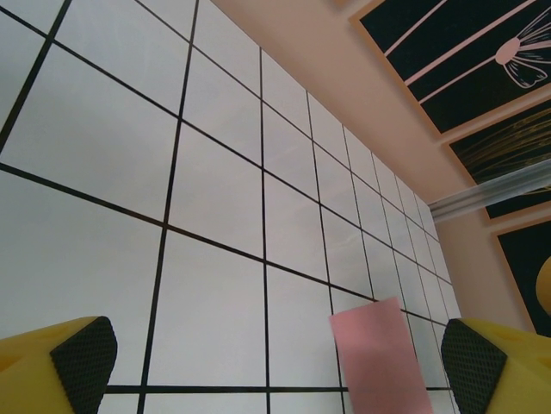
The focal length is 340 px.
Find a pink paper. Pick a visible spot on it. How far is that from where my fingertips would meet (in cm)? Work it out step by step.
Where the fingertips would meet: at (279, 333), depth ≈ 9.4 cm
Pink paper: at (380, 366), depth ≈ 31.7 cm
Forward = object depth − fingertip depth = 31.7 − 9.4 = 22.3 cm
Right of the fingertips ≈ 9.8 cm
Down from the fingertips ≈ 11.3 cm
Total distance = √(forward² + right² + down²) = √(22.3² + 9.8² + 11.3²) = 26.9 cm
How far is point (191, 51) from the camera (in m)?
0.330
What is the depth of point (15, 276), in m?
0.160
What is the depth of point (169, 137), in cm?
26.6
